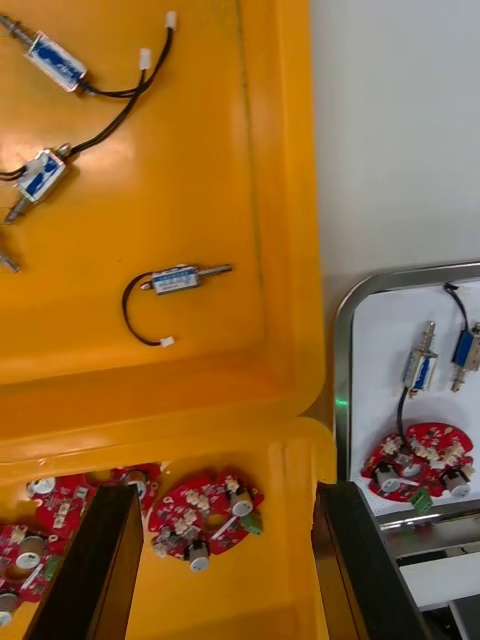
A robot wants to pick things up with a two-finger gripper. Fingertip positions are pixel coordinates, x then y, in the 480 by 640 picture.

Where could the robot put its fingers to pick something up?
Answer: [[187, 247], [199, 300]]

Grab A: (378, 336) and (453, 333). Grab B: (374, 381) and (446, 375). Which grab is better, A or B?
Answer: B

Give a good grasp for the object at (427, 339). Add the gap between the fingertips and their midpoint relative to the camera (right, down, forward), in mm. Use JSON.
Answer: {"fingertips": [[395, 356], [438, 363]], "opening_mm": 39, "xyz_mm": [146, 39, 305]}

